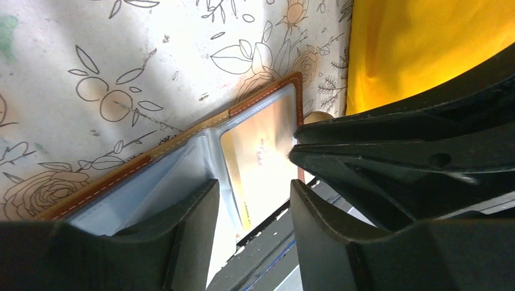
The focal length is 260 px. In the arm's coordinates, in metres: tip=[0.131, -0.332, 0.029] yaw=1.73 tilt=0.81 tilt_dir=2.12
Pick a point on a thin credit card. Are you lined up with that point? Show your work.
Thin credit card: pixel (258, 142)
Going straight down, the gripper lands at: (235, 167)
Offset right in the image ≈ 0.020 m
Offset up in the image ≈ 0.010 m
Image right, in the arm's axes = (cos(yaw), sin(yaw)) = (cos(1.73), sin(1.73)) = (-0.159, 0.987)
Image up, in the arm's axes = (-sin(yaw), cos(yaw)) = (-0.987, -0.159)
Move = offset right · image right + offset up · image up = 0.020 · (-0.159, 0.987) + 0.010 · (-0.987, -0.159) = (-0.013, 0.018) m
Target = tip + move = (0.131, -0.332) + (-0.013, 0.018) = (0.118, -0.314) m
Length of the move = √((-0.013)² + 0.018²) = 0.022 m
Lined up (within 0.02 m)? 0.022 ≥ 0.02, so no
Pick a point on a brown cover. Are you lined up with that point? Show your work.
Brown cover: pixel (67, 206)
Going straight down, the gripper lands at: (235, 167)
Offset right in the image ≈ -0.081 m
Offset up in the image ≈ 0.023 m, ignoring height (the point only appears below the landing spot because of the viewpoint)
Image right, in the arm's axes = (cos(yaw), sin(yaw)) = (cos(1.73), sin(1.73)) = (-0.159, 0.987)
Image up, in the arm's axes = (-sin(yaw), cos(yaw)) = (-0.987, -0.159)
Move = offset right · image right + offset up · image up = -0.081 · (-0.159, 0.987) + 0.023 · (-0.987, -0.159) = (-0.010, -0.084) m
Target = tip + move = (0.131, -0.332) + (-0.010, -0.084) = (0.121, -0.416) m
Length of the move = √((-0.010)² + (-0.084)²) = 0.085 m
Lined up (within 0.02 m)? 0.085 ≥ 0.02, so no
